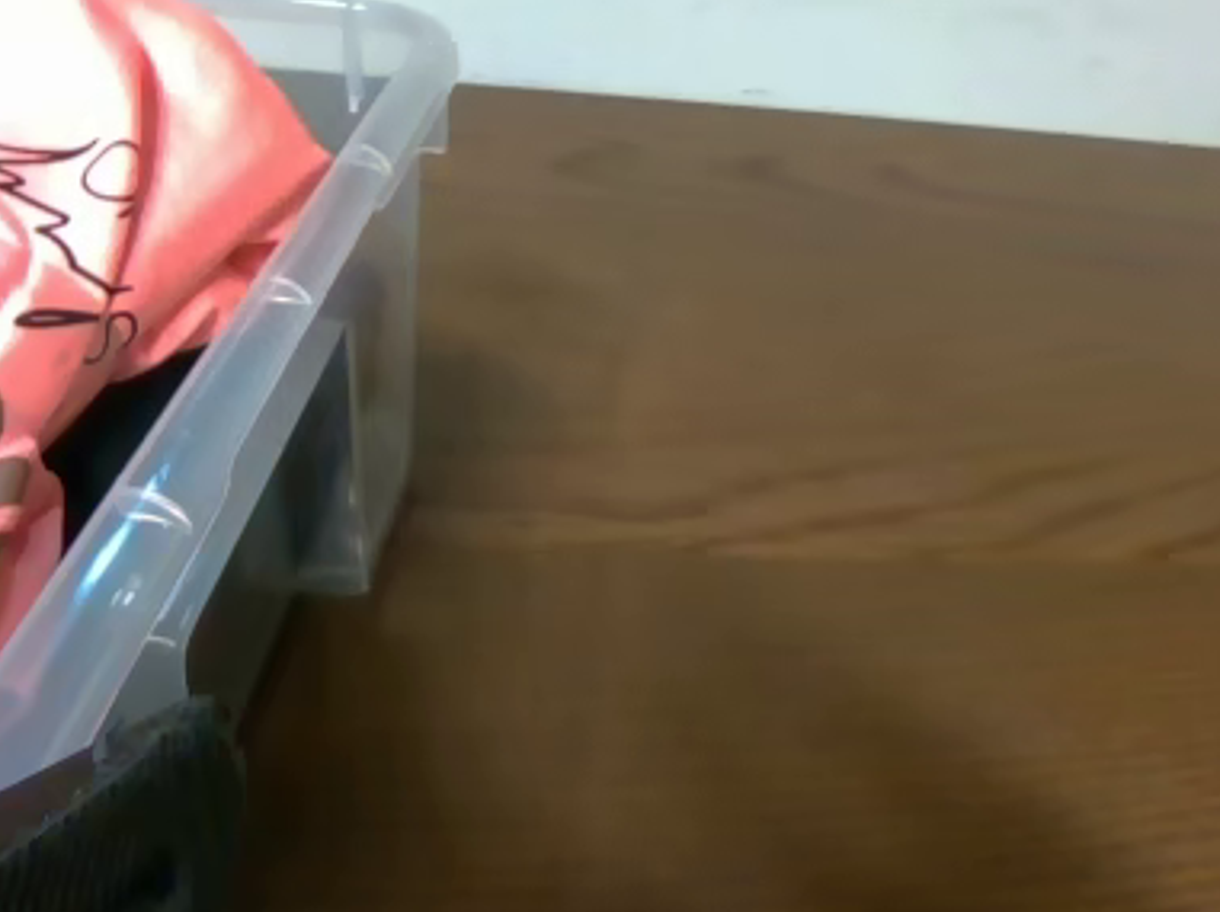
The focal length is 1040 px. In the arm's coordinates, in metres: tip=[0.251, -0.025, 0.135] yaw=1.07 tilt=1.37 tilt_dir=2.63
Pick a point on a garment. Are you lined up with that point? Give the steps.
Garment: at (30, 161)
Going straight down, the gripper lands: below the picture
Offset right in the picture ≈ -0.116 m
Offset up in the picture ≈ 0.098 m
Picture right, in the arm's axes = (cos(yaw), sin(yaw)) = (cos(1.07), sin(1.07)) = (0.480, 0.877)
Picture up, in the arm's axes = (-sin(yaw), cos(yaw)) = (-0.877, 0.480)
Move = offset right × picture right + offset up × picture up = -0.116 × (0.480, 0.877) + 0.098 × (-0.877, 0.480) = (-0.142, -0.055) m
Target = tip + move = (0.251, -0.025) + (-0.142, -0.055) = (0.109, -0.080) m
Distance to move = √((-0.142)² + (-0.055)²) = 0.152 m
Lined up (within 0.02 m)? 0.152 ≥ 0.02, so no
